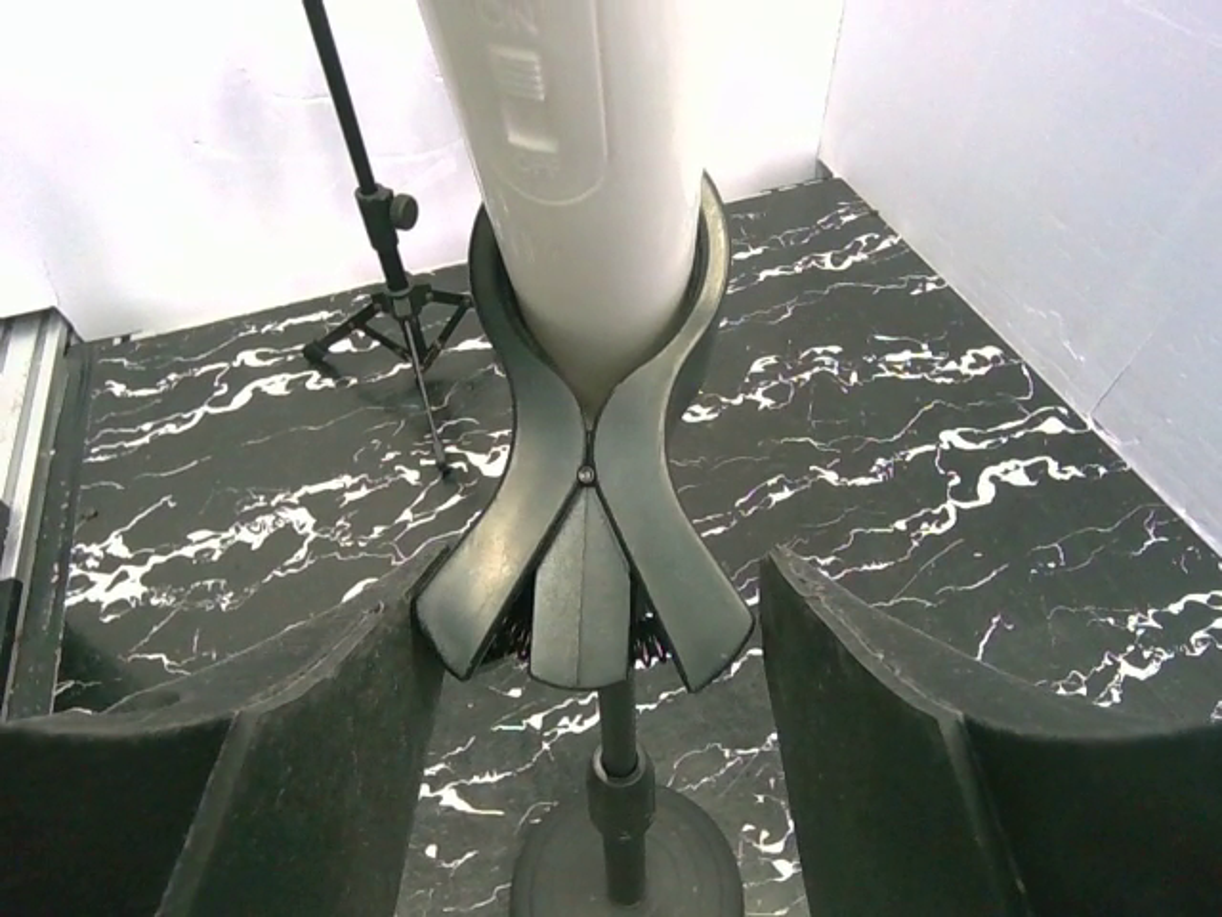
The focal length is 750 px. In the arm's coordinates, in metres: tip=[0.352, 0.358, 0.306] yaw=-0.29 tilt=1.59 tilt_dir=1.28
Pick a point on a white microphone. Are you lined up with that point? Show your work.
White microphone: at (569, 90)
Where the gripper would land if it went straight down: (604, 565)
Offset right in the picture ≈ -0.001 m
Offset up in the picture ≈ -0.003 m
Picture right, in the arm's axes = (cos(yaw), sin(yaw)) = (cos(-0.29), sin(-0.29)) = (0.958, -0.286)
Picture up, in the arm's axes = (-sin(yaw), cos(yaw)) = (0.286, 0.958)
Move = offset right * picture right + offset up * picture up = -0.001 * (0.958, -0.286) + (-0.003) * (0.286, 0.958) = (-0.002, -0.003) m
Goal = tip + move = (0.352, 0.358) + (-0.002, -0.003) = (0.350, 0.355) m
Length of the move = sqrt((-0.002)^2 + (-0.003)^2) = 0.004 m
Lined up (within 0.02 m)? 0.004 < 0.02, so yes
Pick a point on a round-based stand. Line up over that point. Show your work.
Round-based stand: at (694, 879)
Where the gripper would land if it went straight down: (604, 565)
Offset right in the picture ≈ 0.036 m
Offset up in the picture ≈ 0.004 m
Picture right, in the arm's axes = (cos(yaw), sin(yaw)) = (cos(-0.29), sin(-0.29)) = (0.958, -0.286)
Picture up, in the arm's axes = (-sin(yaw), cos(yaw)) = (0.286, 0.958)
Move = offset right * picture right + offset up * picture up = 0.036 * (0.958, -0.286) + 0.004 * (0.286, 0.958) = (0.036, -0.006) m
Goal = tip + move = (0.352, 0.358) + (0.036, -0.006) = (0.388, 0.352) m
Length of the move = sqrt(0.036^2 + (-0.006)^2) = 0.036 m
Lined up to begin with (within 0.02 m)? 0.036 >= 0.02, so no
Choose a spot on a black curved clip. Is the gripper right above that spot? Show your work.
Black curved clip: at (583, 572)
Where the gripper would land if it went straight down: (604, 565)
Offset right in the picture ≈ -0.002 m
Offset up in the picture ≈ -0.017 m
Picture right, in the arm's axes = (cos(yaw), sin(yaw)) = (cos(-0.29), sin(-0.29)) = (0.958, -0.286)
Picture up, in the arm's axes = (-sin(yaw), cos(yaw)) = (0.286, 0.958)
Move = offset right * picture right + offset up * picture up = -0.002 * (0.958, -0.286) + (-0.017) * (0.286, 0.958) = (-0.007, -0.016) m
Goal = tip + move = (0.352, 0.358) + (-0.007, -0.016) = (0.345, 0.342) m
Length of the move = sqrt((-0.007)^2 + (-0.016)^2) = 0.017 m
Lined up (within 0.02 m)? 0.017 < 0.02, so yes
